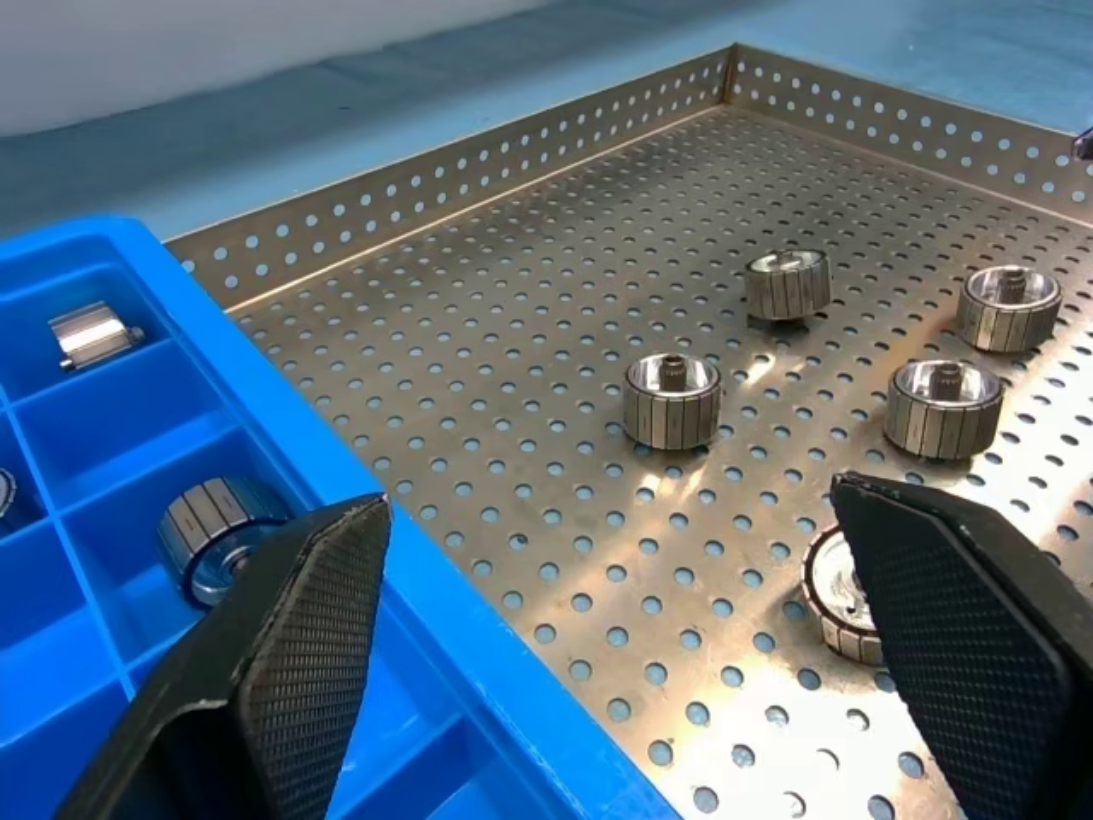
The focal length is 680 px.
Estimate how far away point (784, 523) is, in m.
0.244
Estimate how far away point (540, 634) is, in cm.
21.7
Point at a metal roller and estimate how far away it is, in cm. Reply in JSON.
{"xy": [943, 402], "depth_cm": 24.5}
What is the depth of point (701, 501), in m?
0.253
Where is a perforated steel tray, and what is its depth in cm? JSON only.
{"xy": [461, 298], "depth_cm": 34.7}
